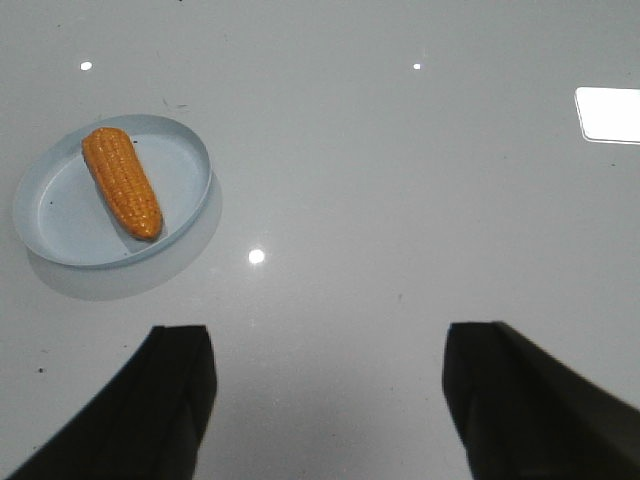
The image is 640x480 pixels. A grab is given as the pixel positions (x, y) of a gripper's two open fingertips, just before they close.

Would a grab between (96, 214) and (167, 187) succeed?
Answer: Yes

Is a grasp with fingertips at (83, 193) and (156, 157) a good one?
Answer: Yes

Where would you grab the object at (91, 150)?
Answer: [[95, 207], [161, 180]]

